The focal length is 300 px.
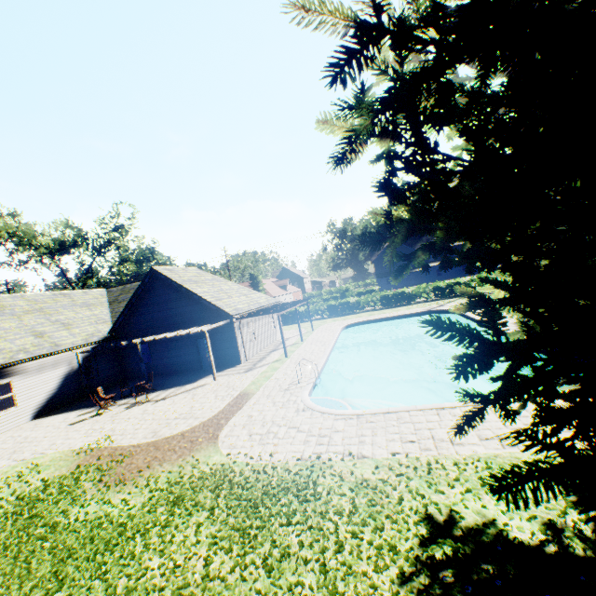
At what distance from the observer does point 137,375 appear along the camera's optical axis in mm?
22578

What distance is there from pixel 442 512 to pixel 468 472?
1.30m

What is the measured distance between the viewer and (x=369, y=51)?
95.0 inches

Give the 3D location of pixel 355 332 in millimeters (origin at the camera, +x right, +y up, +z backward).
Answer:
(5585, -3406, -29062)

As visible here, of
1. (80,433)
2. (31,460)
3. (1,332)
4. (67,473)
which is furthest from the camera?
(1,332)

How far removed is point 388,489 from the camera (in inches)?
243

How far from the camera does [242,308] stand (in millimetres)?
22062

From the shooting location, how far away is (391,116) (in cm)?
248

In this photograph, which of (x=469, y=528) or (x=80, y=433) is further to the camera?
(x=80, y=433)

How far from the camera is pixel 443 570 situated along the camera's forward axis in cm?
436

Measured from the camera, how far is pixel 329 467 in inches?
288

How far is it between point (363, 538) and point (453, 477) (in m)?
2.37

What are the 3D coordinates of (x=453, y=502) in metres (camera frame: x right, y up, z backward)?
(2.85, -3.74, -5.45)

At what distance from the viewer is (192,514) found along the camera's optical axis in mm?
6488

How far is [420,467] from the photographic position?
21.8 feet

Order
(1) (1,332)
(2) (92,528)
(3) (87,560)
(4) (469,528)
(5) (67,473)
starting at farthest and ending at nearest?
(1) (1,332)
(5) (67,473)
(2) (92,528)
(3) (87,560)
(4) (469,528)

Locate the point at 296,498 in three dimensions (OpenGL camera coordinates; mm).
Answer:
(-30, -4333, -6434)

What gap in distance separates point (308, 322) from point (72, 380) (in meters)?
23.2

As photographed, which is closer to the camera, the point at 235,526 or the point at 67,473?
the point at 235,526

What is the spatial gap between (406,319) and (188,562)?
26122 mm

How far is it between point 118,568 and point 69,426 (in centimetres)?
1174

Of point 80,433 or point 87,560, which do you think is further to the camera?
point 80,433

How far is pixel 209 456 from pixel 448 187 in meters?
9.31
